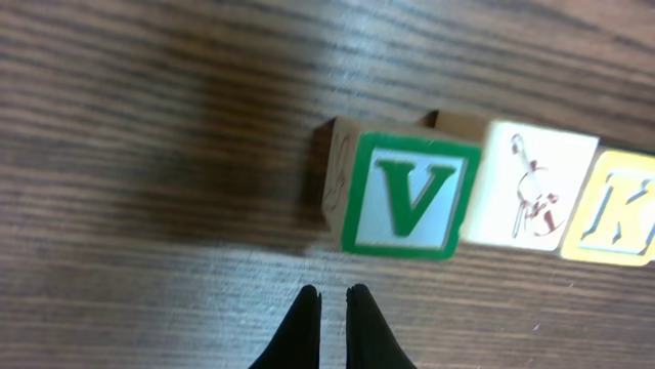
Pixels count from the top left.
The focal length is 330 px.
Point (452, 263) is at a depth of 12 centimeters.
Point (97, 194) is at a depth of 10 centimeters.
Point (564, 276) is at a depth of 13 centimeters.
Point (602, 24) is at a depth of 10 centimeters.
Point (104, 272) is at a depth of 10 centimeters.
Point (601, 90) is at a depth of 11 centimeters.
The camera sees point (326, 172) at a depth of 10 centimeters.
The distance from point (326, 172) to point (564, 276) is 10 centimeters.
